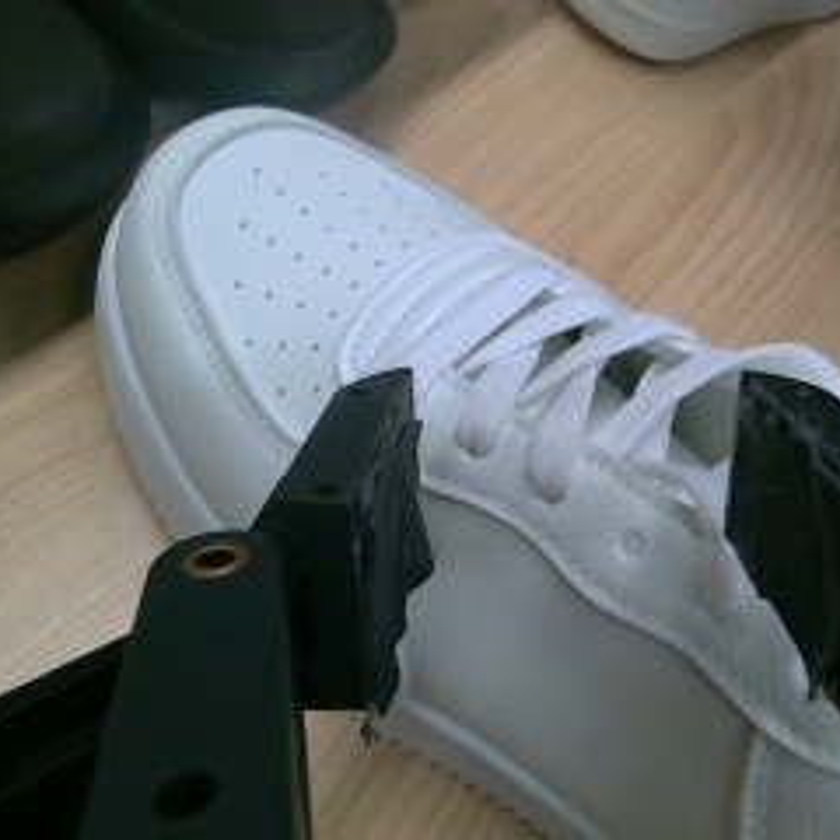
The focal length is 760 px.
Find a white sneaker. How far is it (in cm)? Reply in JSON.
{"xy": [607, 691], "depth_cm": 12.9}
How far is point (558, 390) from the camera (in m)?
0.138
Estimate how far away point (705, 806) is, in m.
0.125
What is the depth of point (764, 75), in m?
0.363
